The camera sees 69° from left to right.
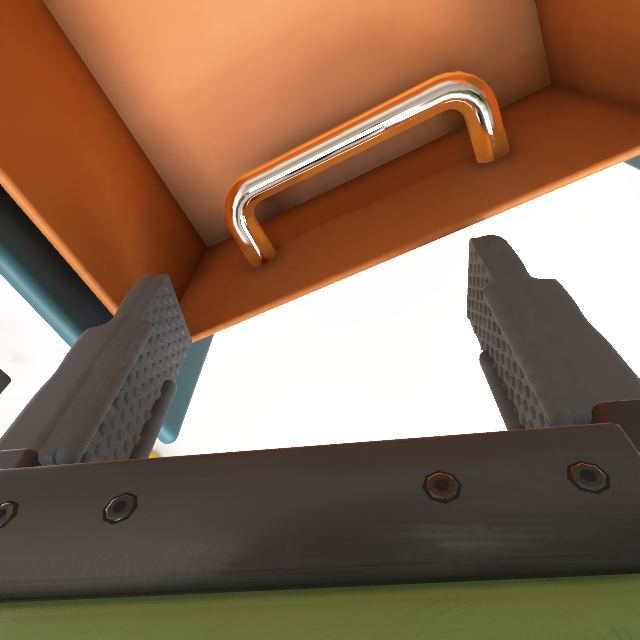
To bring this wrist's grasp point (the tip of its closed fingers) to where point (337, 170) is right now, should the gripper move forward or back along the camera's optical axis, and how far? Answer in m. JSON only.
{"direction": "forward", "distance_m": 0.078}

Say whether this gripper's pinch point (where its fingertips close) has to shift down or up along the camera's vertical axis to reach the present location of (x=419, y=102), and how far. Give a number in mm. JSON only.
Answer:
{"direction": "up", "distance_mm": 67}

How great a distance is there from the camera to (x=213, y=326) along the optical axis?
0.170 metres

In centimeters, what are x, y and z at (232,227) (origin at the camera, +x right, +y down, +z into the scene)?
(-3.5, -3.7, 18.8)

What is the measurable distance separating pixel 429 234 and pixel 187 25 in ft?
0.470

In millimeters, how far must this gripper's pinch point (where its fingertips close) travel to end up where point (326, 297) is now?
133

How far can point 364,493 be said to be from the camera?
6.0cm

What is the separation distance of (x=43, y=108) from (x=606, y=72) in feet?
0.654

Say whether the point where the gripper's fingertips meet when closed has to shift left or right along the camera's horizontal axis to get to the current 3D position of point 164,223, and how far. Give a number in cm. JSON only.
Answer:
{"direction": "left", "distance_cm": 7.4}

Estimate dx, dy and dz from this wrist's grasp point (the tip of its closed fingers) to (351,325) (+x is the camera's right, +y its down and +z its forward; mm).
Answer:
(20, 12, 144)

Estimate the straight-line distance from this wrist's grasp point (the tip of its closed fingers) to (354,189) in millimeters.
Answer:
86

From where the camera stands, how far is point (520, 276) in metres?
0.117

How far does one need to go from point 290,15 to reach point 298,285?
0.121 m

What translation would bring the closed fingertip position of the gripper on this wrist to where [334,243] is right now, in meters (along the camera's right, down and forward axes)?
(0.006, -0.021, 0.025)

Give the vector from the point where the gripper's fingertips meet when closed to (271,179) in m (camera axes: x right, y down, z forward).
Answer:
(-0.018, -0.045, 0.023)

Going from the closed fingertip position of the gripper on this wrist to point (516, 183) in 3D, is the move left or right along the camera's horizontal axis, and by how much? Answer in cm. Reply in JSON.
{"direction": "right", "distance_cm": 6.3}

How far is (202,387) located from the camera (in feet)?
1.075

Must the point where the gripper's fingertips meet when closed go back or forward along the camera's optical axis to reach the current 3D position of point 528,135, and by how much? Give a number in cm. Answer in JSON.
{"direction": "forward", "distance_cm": 2.2}

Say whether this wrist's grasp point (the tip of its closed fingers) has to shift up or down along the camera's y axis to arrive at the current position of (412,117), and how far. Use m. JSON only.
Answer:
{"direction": "up", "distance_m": 0.063}

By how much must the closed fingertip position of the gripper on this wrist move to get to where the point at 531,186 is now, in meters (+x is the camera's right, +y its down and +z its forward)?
(0.065, -0.032, -0.010)
